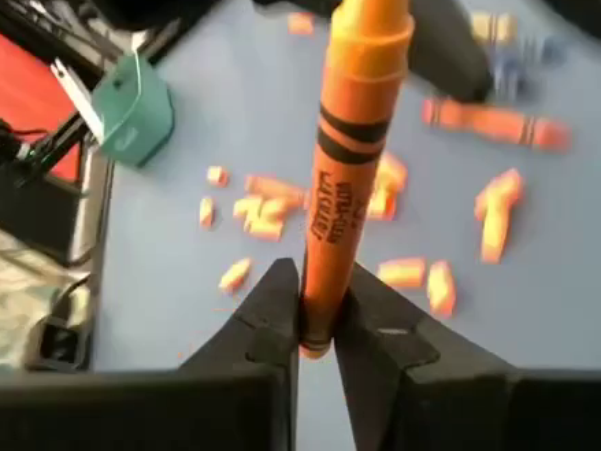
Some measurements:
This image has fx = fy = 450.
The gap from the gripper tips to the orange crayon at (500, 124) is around 8.1 inches.
